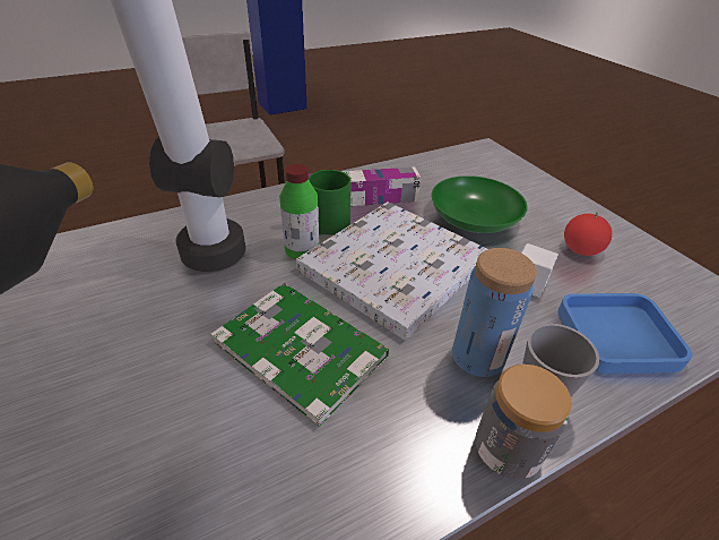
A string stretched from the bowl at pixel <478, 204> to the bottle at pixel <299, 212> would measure 0.341 m.
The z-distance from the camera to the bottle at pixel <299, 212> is 0.608 m.
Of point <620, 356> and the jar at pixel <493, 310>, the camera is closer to the jar at pixel <493, 310>.
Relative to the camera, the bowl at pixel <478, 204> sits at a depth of 0.784 m.
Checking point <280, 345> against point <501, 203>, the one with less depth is point <280, 345>.
